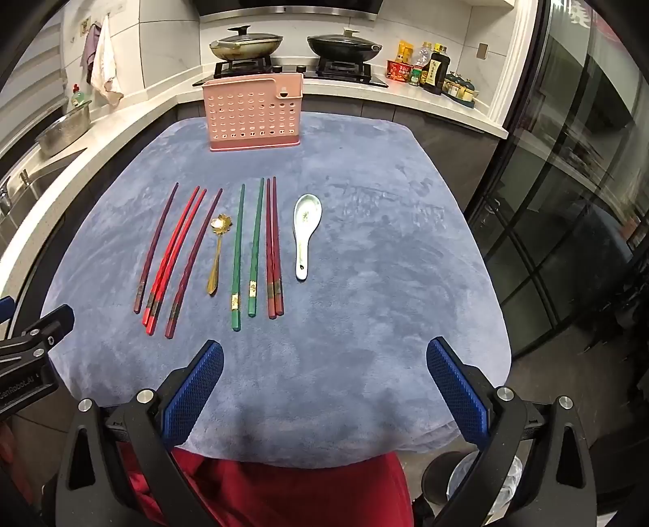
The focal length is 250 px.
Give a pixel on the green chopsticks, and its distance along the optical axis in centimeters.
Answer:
(237, 251), 28.5 centimeters

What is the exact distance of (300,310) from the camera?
25.3 centimetres

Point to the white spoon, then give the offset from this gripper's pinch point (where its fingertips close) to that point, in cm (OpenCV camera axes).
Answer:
(306,235), offset (-2.5, -8.3, 17.9)

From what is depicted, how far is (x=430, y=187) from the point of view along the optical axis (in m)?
0.419

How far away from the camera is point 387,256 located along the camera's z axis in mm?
305

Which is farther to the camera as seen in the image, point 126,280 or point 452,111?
point 452,111

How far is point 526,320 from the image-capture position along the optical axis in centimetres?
78.6

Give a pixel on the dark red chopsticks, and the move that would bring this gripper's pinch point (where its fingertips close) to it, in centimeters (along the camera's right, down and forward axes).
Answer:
[272,247], offset (-6.5, -6.7, 16.8)

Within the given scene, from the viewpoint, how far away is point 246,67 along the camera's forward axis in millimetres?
776

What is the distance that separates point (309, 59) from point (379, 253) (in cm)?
128.2

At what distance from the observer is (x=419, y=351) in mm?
234

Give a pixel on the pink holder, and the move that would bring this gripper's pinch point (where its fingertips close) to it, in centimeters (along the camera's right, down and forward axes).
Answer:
(254, 115), offset (-13.4, -32.6, 25.6)

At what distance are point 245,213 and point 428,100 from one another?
33.44 inches

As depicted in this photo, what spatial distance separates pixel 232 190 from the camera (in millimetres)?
358

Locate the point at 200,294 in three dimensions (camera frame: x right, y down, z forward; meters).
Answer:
(-0.138, 0.023, 0.252)

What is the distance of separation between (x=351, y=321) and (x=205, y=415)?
0.169 meters

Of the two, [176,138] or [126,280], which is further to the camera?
[176,138]

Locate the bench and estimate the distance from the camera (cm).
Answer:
(365, 384), 21.1 cm

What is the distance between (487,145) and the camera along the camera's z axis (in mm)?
823

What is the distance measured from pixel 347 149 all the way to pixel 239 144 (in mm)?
216

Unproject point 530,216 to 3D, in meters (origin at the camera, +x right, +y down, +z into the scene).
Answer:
(0.844, -0.233, 0.764)

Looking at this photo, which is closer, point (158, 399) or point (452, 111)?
point (158, 399)
